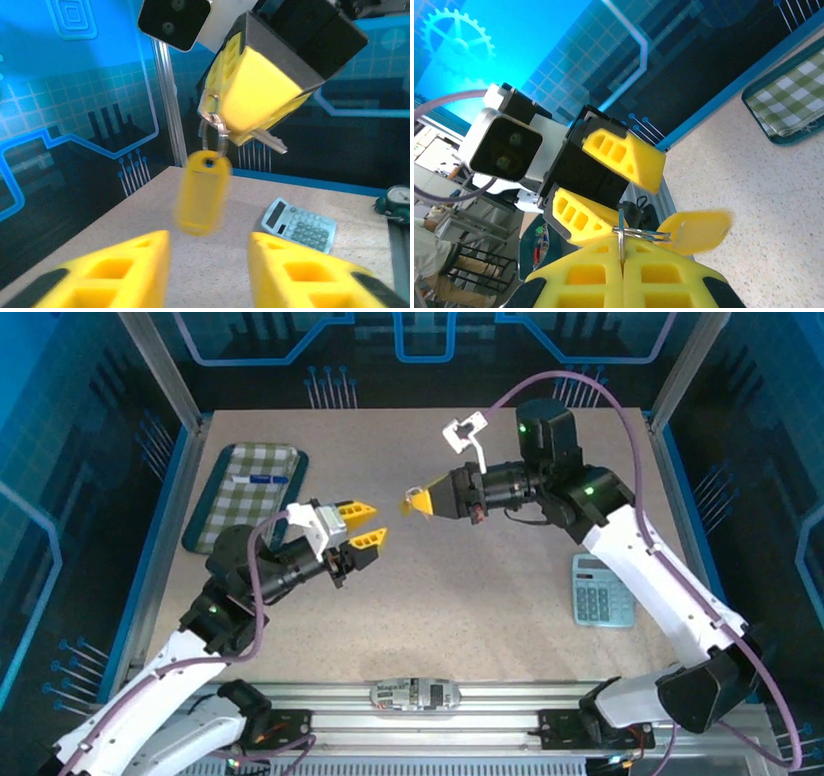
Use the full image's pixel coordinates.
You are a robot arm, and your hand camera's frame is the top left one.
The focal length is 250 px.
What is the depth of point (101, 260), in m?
0.07
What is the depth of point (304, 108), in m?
0.71
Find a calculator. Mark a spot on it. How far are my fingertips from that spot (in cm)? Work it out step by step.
Where the fingertips would meet: pixel (208, 245), depth ≈ 9.3 cm
Calculator: pixel (298, 223), depth ≈ 56.2 cm
Ahead = object depth - fingertip depth = 56.2 - 9.3 = 46.9 cm
Right of the fingertips ≈ 21.0 cm
Down from the fingertips ≈ 12.5 cm
Distance = √(ahead² + right² + down²) = √(46.9² + 21.0² + 12.5²) = 52.9 cm
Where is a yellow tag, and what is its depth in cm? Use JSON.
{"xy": [202, 193], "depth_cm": 13.7}
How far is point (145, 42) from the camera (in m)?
0.81
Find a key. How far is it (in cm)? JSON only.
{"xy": [269, 141], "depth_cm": 12.9}
